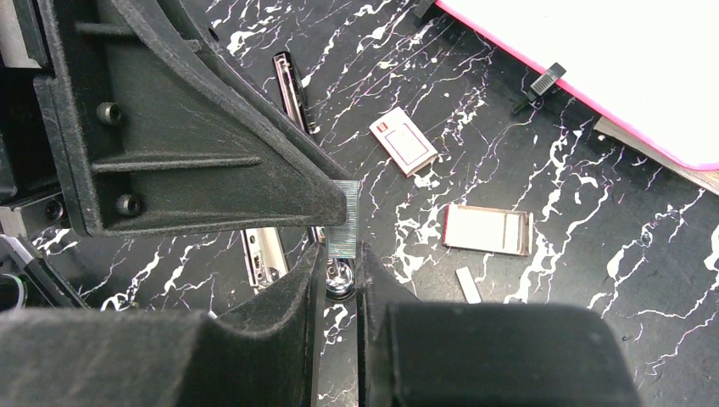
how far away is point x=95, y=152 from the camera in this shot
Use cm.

10.8 centimeters

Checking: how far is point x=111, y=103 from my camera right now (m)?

0.109 meters

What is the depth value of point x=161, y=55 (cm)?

10.2 centimeters

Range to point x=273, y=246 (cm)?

36.9 centimeters

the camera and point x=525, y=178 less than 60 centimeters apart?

yep

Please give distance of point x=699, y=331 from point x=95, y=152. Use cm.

40.4 centimeters

